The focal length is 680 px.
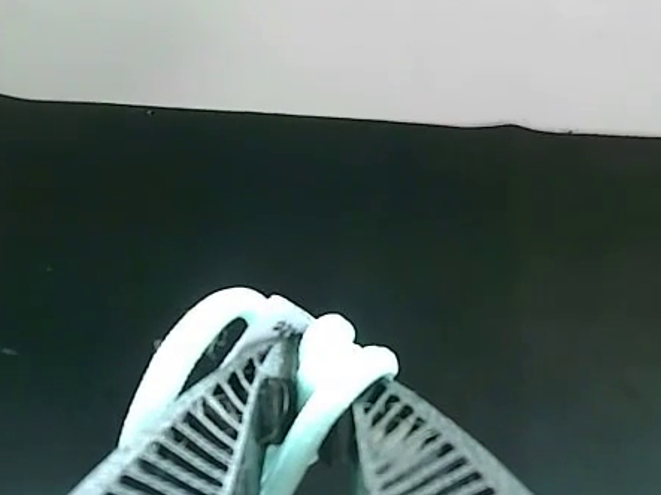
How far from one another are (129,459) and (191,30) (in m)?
0.478

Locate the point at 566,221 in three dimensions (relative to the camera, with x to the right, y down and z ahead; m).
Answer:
(0.175, -0.019, 0.503)

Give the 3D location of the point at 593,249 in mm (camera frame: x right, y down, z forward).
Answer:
(188, 2, 487)

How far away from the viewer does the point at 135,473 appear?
9.4 centimetres

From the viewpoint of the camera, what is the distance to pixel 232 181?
1.763 feet

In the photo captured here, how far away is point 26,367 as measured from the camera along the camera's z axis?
0.450m

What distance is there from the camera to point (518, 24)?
1.626ft

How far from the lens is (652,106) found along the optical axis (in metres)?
0.544

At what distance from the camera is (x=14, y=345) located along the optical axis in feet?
1.509

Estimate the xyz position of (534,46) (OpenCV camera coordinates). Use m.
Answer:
(0.153, -0.151, 0.510)

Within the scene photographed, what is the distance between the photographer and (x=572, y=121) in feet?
1.841

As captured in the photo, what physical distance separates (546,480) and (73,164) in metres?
0.422

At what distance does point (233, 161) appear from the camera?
1.801 ft

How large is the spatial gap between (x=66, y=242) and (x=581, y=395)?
0.377 m

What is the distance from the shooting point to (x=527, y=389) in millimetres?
427

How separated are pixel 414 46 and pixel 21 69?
0.327 m

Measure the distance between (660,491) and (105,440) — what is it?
0.330m

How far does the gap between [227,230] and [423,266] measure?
0.486 ft
